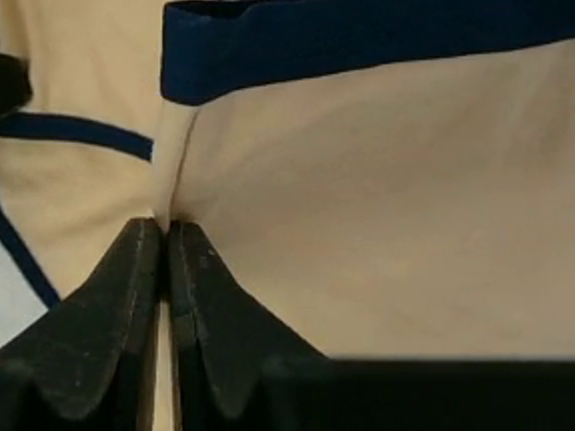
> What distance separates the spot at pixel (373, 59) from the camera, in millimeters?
185 mm
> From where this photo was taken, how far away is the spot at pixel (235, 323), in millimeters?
94 mm
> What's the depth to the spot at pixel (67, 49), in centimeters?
21.1 cm
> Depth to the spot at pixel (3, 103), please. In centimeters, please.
21.4 cm
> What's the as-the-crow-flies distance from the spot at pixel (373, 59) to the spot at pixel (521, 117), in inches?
1.5 in
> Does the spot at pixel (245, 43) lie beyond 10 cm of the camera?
yes
